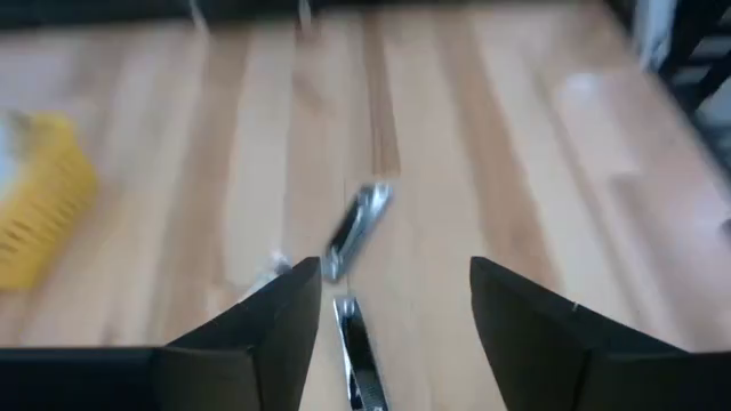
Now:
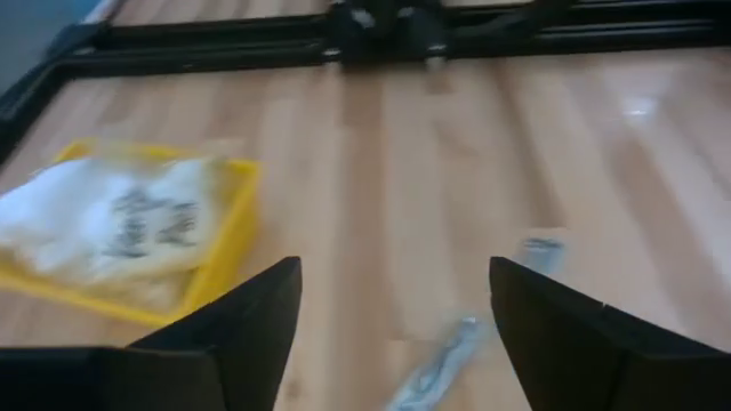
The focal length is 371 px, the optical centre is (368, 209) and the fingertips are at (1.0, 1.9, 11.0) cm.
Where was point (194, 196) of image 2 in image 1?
out of view
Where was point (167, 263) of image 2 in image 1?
out of view
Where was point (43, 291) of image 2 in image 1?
out of view
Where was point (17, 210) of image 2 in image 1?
out of view
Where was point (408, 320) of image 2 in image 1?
[231, 265]
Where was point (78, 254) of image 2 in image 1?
out of view
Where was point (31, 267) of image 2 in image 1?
out of view
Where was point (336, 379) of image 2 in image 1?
[152, 323]
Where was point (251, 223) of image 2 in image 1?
[80, 181]
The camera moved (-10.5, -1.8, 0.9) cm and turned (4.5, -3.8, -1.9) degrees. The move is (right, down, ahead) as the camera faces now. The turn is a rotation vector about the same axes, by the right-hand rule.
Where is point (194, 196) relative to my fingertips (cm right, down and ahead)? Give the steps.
Match in image 1: out of view, so can't triangulate
Depth by eye ≈ 22.0 cm
Right of the camera = (x − centre x) × depth / focal length = (194 − 368) × 22.0 / 371 = -10.3 cm
Down from the camera = (y − centre y) × depth / focal length = (196 − 209) × 22.0 / 371 = -0.8 cm
Offset = (right, down, depth) − fingertips = (-10.3, -0.8, 22.0) − (1.0, 1.9, 11.0) = (-11.3, -2.7, 11.0) cm
Between the fingers? no
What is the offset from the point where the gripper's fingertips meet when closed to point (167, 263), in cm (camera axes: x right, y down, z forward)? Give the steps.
Match in image 1: out of view, so can't triangulate
Depth by eye ≈ 21.6 cm
Right of the camera = (x − centre x) × depth / focal length = (167 − 368) × 21.6 / 371 = -11.7 cm
Down from the camera = (y − centre y) × depth / focal length = (263 − 209) × 21.6 / 371 = 3.1 cm
Offset = (right, down, depth) − fingertips = (-11.7, 3.1, 21.6) − (1.0, 1.9, 11.0) = (-12.7, 1.2, 10.6) cm
Between the fingers? no
